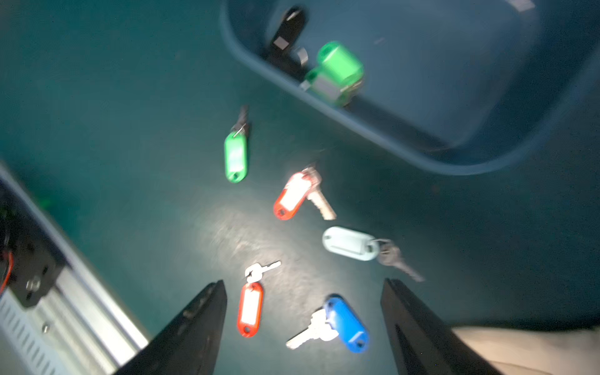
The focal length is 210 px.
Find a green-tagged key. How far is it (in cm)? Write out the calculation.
Position in the image: (236, 143)
Edges: (224, 144), (247, 144)
Size in pixels = 247 - 224 = 23 px
Real size ~ 2.5 cm
Distance = focal length * real size / size in pixels = 210 * 2.5 / 23 = 22.8 cm
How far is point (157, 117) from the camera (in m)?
0.251
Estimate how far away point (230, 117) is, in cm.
23.4
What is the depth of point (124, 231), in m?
0.245
